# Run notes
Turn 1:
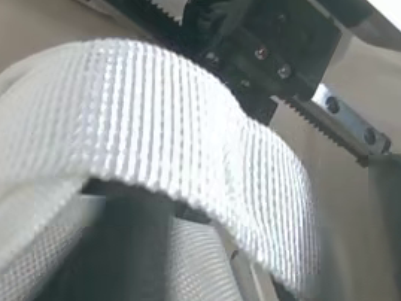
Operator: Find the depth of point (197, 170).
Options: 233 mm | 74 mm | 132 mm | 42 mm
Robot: 74 mm
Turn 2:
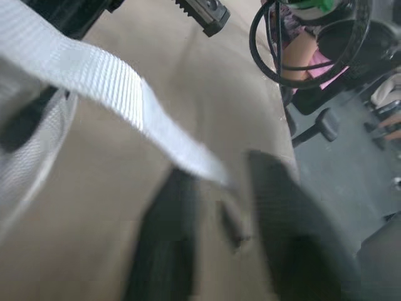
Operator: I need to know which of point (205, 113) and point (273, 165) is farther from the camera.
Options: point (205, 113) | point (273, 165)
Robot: point (205, 113)
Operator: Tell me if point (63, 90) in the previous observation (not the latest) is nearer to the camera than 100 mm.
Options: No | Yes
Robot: Yes
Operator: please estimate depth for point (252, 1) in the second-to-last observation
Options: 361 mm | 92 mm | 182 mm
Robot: 182 mm
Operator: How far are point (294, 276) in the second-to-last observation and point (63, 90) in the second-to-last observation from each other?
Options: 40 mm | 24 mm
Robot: 40 mm
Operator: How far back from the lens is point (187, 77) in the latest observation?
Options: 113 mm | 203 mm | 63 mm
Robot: 203 mm
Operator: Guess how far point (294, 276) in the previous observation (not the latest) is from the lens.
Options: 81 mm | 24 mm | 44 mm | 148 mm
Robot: 81 mm
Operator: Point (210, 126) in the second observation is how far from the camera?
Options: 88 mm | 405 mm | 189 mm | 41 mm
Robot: 189 mm
